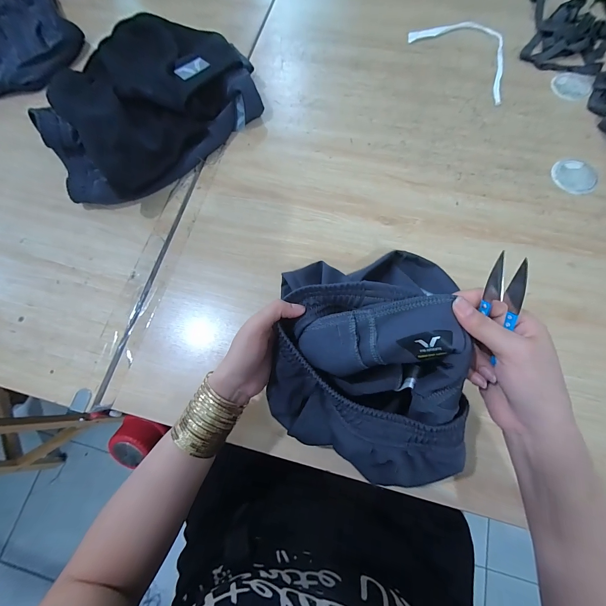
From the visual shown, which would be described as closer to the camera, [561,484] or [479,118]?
[561,484]

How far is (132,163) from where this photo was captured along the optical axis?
1.385 ft

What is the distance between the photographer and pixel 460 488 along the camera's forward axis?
334mm

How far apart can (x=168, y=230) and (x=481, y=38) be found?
27.05 inches

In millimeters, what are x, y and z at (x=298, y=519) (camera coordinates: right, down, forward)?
(-5, 253, 342)

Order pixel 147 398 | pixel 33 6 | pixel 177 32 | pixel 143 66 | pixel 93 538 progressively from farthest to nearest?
pixel 33 6 → pixel 177 32 → pixel 143 66 → pixel 147 398 → pixel 93 538

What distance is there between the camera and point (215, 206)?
1.517ft

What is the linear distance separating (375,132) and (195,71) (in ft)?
1.019

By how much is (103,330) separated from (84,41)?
1.991 feet

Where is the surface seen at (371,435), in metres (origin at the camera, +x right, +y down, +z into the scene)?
(0.063, 0.121, 0.266)

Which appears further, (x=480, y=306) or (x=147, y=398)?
(x=147, y=398)

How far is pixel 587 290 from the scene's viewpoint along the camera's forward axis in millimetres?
386

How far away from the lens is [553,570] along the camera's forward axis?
0.733 feet

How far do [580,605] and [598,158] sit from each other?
1.877ft

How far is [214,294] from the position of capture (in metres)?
0.424

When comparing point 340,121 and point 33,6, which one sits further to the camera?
point 33,6

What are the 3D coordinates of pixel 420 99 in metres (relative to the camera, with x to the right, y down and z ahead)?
(0.207, -0.362, 0.490)

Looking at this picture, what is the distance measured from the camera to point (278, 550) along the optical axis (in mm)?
321

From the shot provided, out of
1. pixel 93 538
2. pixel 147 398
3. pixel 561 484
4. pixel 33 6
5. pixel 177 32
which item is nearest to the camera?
pixel 561 484

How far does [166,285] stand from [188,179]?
190mm

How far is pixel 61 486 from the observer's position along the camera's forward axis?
1149 mm

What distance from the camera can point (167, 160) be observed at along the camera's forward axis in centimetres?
44.5

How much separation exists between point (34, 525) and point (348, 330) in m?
1.597
